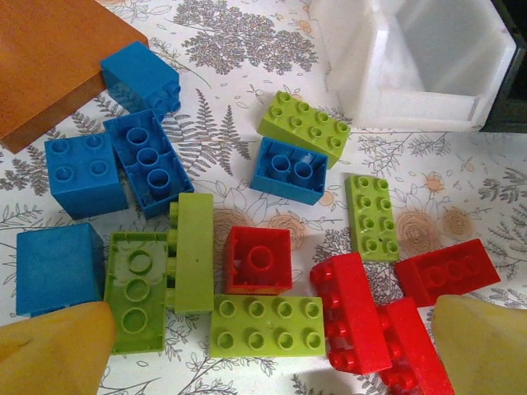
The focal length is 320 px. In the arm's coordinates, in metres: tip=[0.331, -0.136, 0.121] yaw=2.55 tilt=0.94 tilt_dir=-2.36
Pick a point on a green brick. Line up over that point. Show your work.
Green brick: pixel (251, 325)
Spot straight below the gripper: (230, 334)
Error right in the picture ≈ 0.011 m
Error up in the picture ≈ 0.005 m
Picture right, in the arm's axes = (cos(yaw), sin(yaw)) = (cos(2.55), sin(2.55)) = (-0.830, 0.558)
Picture up, in the arm's axes = (-sin(yaw), cos(yaw)) = (-0.558, -0.830)
Move = error right × picture right + error up × picture up = 0.011 × (-0.830, 0.558) + 0.005 × (-0.558, -0.830) = (-0.012, 0.002) m
New position = tip + move = (0.331, -0.136) + (-0.012, 0.002) = (0.319, -0.134) m
Length of the move = √((-0.012)² + 0.002²) = 0.012 m
Lined up already (within 0.02 m)? 0.012 < 0.02, so yes
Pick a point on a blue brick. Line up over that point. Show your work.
Blue brick: pixel (290, 172)
Spot straight below the gripper: (230, 334)
Error right in the picture ≈ 0.037 m
Error up in the picture ≈ 0.104 m
Picture right, in the arm's axes = (cos(yaw), sin(yaw)) = (cos(2.55), sin(2.55)) = (-0.830, 0.558)
Picture up, in the arm's axes = (-sin(yaw), cos(yaw)) = (-0.558, -0.830)
Move = error right × picture right + error up × picture up = 0.037 × (-0.830, 0.558) + 0.104 × (-0.558, -0.830) = (-0.089, -0.066) m
New position = tip + move = (0.331, -0.136) + (-0.089, -0.066) = (0.242, -0.202) m
Length of the move = √((-0.089)² + (-0.066)²) = 0.111 m
Lined up already (within 0.02 m)? 0.111 ≥ 0.02, so no
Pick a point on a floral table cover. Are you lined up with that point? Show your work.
Floral table cover: pixel (458, 185)
Spot straight below the gripper: (230, 334)
Error right in the picture ≈ 0.196 m
Error up in the picture ≈ 0.122 m
Picture right, in the arm's axes = (cos(yaw), sin(yaw)) = (cos(2.55), sin(2.55)) = (-0.830, 0.558)
Picture up, in the arm's axes = (-sin(yaw), cos(yaw)) = (-0.558, -0.830)
Move = error right × picture right + error up × picture up = 0.196 × (-0.830, 0.558) + 0.122 × (-0.558, -0.830) = (-0.231, 0.008) m
New position = tip + move = (0.331, -0.136) + (-0.231, 0.008) = (0.100, -0.128) m
Length of the move = √((-0.231)² + 0.008²) = 0.231 m
Lined up (within 0.02 m)? 0.231 ≥ 0.02, so no
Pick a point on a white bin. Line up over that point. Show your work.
White bin: pixel (420, 65)
Spot straight below the gripper: (230, 334)
Error right in the picture ≈ 0.184 m
Error up in the picture ≈ 0.255 m
Picture right, in the arm's axes = (cos(yaw), sin(yaw)) = (cos(2.55), sin(2.55)) = (-0.830, 0.558)
Picture up, in the arm's axes = (-sin(yaw), cos(yaw)) = (-0.558, -0.830)
Move = error right × picture right + error up × picture up = 0.184 × (-0.830, 0.558) + 0.255 × (-0.558, -0.830) = (-0.295, -0.109) m
New position = tip + move = (0.331, -0.136) + (-0.295, -0.109) = (0.036, -0.245) m
Length of the move = √((-0.295)² + (-0.109)²) = 0.314 m
Lined up already (within 0.02 m)? 0.314 ≥ 0.02, so no
